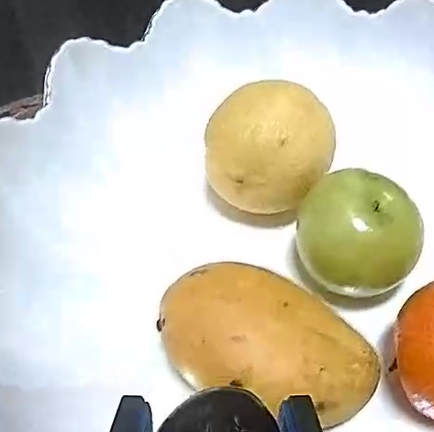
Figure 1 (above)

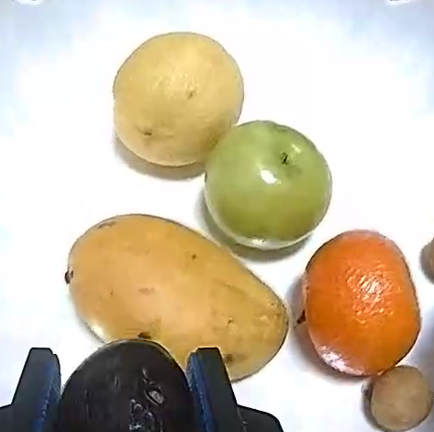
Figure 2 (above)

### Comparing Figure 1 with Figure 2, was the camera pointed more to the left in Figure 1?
yes

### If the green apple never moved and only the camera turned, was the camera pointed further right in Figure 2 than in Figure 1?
yes

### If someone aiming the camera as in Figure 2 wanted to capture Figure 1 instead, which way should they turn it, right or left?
left

